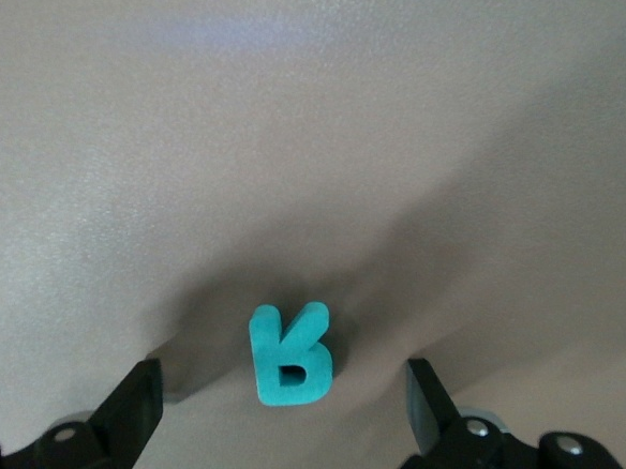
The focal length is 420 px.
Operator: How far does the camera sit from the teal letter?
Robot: 131 millimeters
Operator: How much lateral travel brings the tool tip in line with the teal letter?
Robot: 5 millimeters right
